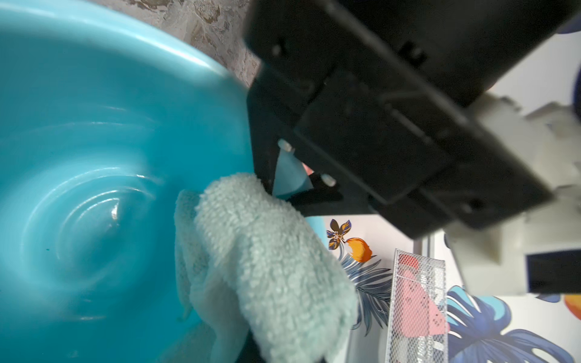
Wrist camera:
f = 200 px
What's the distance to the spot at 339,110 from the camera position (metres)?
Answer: Approx. 0.061 m.
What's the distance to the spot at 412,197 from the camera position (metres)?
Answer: Approx. 0.068 m.
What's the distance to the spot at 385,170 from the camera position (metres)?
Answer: Approx. 0.064 m.
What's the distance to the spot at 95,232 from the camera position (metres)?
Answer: Approx. 0.147 m.
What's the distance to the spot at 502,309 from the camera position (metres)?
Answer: Approx. 0.491 m.
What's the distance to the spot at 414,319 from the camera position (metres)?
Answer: Approx. 0.466 m.
